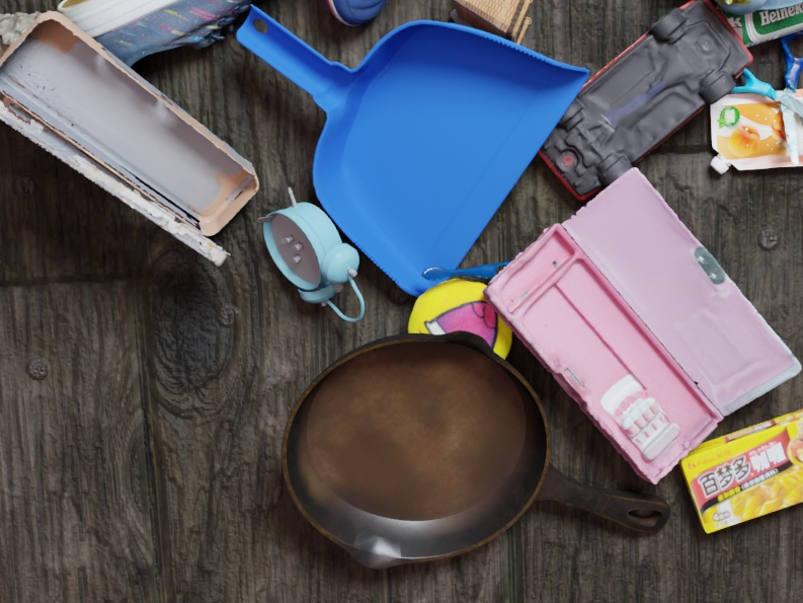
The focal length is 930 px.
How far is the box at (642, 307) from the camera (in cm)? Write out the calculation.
Endpoints: (549, 226), (714, 430)
Actual span ~ 22.7 cm
Span in the image = sqrt((714 - 549)**2 + (430 - 226)**2) = 262 px
Depth = focal length * actual span / span in the image = 930 * 22.7 / 262 = 80.6 cm
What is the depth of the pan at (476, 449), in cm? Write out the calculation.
Endpoints: (336, 544), (662, 500)
Actual span ~ 29.2 cm
Span in the image = sqrt((662 - 336)**2 + (544 - 500)**2) = 329 px
Depth = focal length * actual span / span in the image = 930 * 29.2 / 329 = 82.5 cm
